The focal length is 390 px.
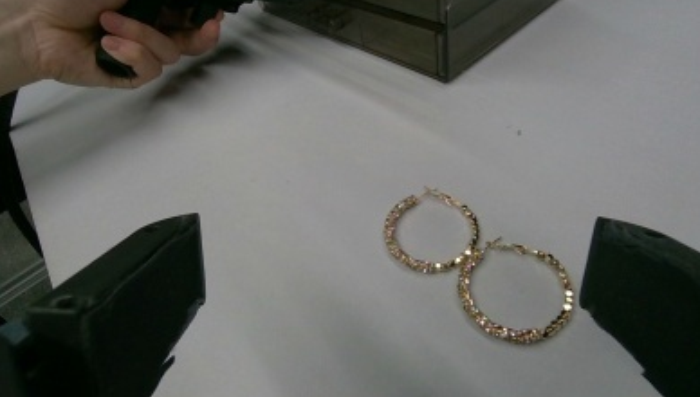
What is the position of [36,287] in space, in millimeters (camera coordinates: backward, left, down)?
(-1149, 920, 263)

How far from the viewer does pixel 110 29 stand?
26.4 centimetres

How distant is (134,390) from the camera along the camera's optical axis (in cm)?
6.3

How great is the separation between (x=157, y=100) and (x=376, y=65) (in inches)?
7.10

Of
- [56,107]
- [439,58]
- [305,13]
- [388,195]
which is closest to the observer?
[388,195]

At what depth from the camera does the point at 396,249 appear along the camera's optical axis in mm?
177

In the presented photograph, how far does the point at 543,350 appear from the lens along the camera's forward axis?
13.8 cm

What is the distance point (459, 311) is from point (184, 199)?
167 mm

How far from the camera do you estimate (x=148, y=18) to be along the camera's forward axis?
278mm

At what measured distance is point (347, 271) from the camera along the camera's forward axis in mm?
177

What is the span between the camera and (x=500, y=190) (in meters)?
0.186

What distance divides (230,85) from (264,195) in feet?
0.427

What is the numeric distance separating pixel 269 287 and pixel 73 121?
0.875ft

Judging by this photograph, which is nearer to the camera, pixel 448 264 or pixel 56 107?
pixel 448 264

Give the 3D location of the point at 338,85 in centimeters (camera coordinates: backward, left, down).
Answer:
(-27.2, 0.8, -7.8)

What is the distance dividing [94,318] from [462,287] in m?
0.134

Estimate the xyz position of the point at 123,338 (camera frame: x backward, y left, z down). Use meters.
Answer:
(-0.061, 0.035, 0.022)

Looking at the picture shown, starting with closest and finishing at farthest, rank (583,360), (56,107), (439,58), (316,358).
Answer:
(583,360) → (316,358) → (439,58) → (56,107)

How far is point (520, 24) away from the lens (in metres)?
0.266

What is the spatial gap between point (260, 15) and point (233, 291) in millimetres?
296

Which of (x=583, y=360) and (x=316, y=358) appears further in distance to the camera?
(x=316, y=358)

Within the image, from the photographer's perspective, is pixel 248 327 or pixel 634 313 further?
pixel 248 327

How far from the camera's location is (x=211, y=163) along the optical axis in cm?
25.0
